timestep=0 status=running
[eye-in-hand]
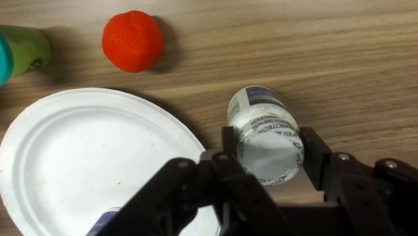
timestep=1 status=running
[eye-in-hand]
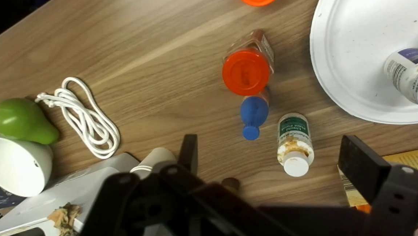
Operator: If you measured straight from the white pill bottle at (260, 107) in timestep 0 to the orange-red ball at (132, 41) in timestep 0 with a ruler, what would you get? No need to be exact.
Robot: That's roughly 98 mm.
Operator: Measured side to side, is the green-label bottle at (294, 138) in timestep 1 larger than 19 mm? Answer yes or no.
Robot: yes
